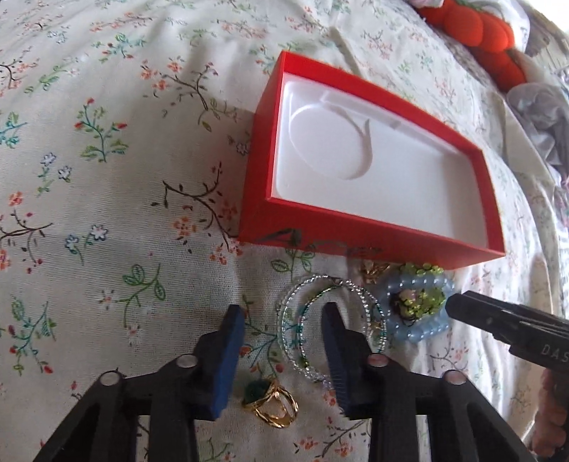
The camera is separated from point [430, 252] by 0.140 metres.
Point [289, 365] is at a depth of 0.130 metres.
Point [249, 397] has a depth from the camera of 0.116 metres.
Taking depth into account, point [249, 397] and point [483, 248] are 0.164 metres apart.
